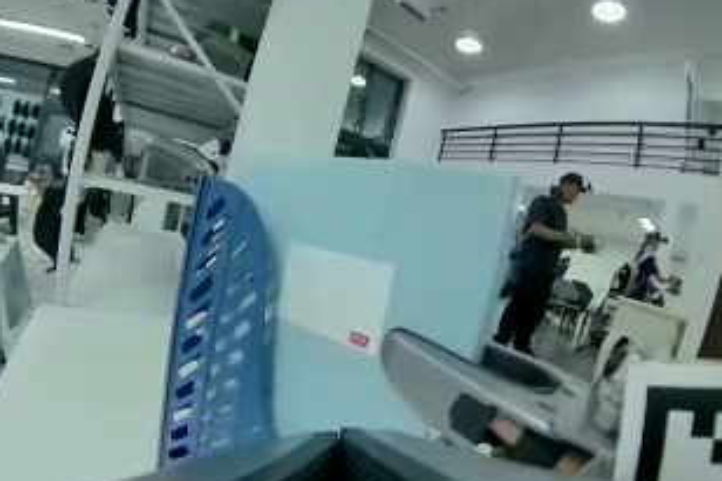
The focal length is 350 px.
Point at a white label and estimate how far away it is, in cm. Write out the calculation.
Pixel: (331, 299)
Edge pixels: (324, 337), (343, 255)
Apparent size = sqrt((343 - 324)^2 + (337 - 255)^2) = 84 px
Actual size ≈ 5.5 cm
Depth = focal length * actual size / apparent size = 350 * 5.5 / 84 = 22.9 cm
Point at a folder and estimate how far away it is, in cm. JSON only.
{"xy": [219, 327], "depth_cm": 27.1}
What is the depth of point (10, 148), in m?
4.120
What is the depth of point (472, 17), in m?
5.603
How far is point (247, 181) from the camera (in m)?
0.272
